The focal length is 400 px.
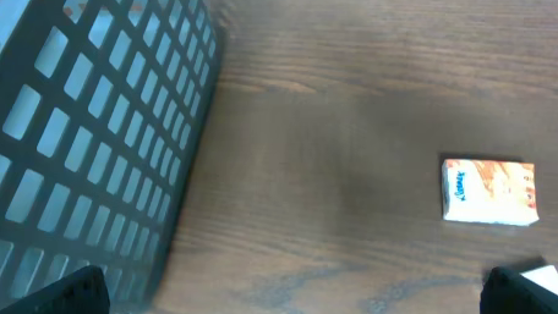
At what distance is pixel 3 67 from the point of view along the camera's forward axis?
166mm

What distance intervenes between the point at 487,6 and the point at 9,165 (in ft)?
1.557

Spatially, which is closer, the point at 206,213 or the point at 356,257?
the point at 356,257

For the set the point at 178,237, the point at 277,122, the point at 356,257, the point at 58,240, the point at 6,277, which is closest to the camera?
the point at 6,277

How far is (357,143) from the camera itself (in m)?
0.404

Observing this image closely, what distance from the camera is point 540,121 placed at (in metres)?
0.376

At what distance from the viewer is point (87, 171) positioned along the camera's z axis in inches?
9.75

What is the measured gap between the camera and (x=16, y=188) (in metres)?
0.197

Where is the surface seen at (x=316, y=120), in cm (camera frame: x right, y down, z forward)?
(4.0, -3.9, 42.4)

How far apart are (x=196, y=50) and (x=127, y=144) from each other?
0.451ft

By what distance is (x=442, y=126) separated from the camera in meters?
0.393

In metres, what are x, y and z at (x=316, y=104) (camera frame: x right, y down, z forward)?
(0.041, -0.058, 0.432)

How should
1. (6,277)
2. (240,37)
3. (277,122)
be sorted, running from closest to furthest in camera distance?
1. (6,277)
2. (277,122)
3. (240,37)

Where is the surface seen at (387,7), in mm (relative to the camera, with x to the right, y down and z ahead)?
(129, -178, 464)

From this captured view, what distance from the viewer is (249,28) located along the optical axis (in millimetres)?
492

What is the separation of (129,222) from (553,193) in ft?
1.194

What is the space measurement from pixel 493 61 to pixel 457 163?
0.141 m

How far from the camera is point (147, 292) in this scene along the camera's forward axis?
361mm

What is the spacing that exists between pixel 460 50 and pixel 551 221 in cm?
19.6

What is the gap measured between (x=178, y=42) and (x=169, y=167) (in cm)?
11.1

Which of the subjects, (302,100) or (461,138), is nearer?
(461,138)

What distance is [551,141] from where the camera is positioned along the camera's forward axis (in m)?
0.367

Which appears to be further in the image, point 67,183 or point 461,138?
point 461,138
